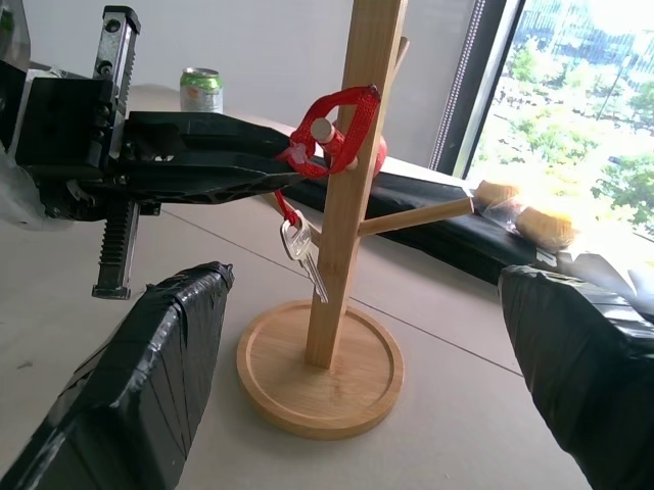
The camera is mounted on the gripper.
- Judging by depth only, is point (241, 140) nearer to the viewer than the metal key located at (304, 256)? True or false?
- true
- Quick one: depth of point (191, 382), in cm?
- 7.6 centimeters
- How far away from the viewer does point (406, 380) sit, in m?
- 0.280 meters
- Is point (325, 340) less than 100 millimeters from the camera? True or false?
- false
